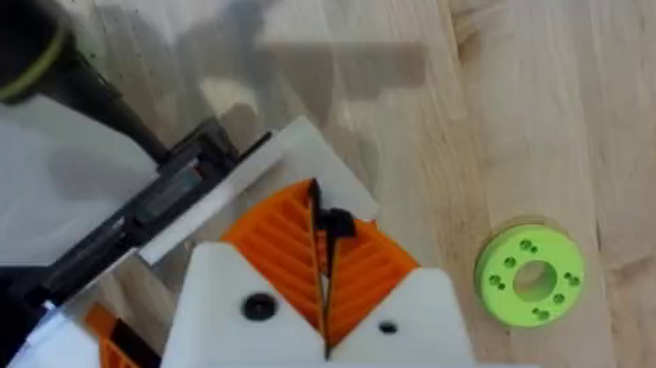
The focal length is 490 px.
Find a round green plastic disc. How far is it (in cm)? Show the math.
Location: (530, 251)
Endpoints: (476, 275), (583, 275)
Apparent size = 583 - 476 = 107 px
Real size: about 8.9 cm
Distance from the camera = focal length * real size / apparent size = 490 * 8.9 / 107 = 40.8 cm
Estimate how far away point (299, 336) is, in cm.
12.8
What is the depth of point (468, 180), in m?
0.397
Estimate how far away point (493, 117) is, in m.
0.386
